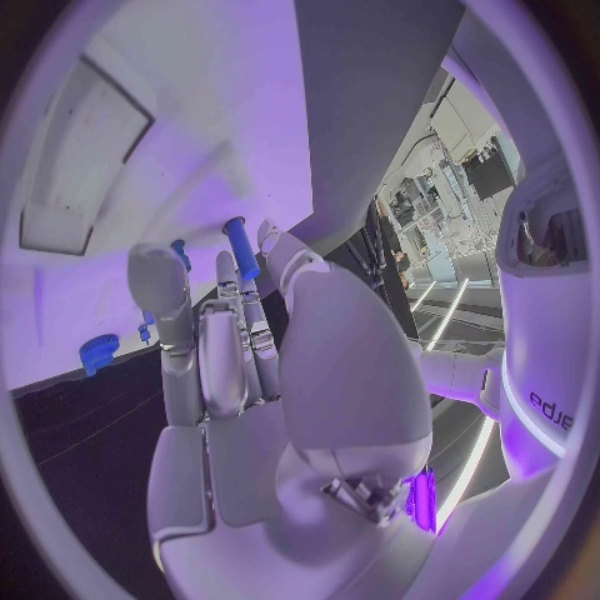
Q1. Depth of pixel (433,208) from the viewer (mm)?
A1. ~2463 millimeters

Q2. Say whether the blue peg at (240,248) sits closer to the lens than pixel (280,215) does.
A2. Yes

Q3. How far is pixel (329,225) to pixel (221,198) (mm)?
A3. ~268 millimeters

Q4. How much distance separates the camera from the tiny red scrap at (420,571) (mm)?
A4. Not in view

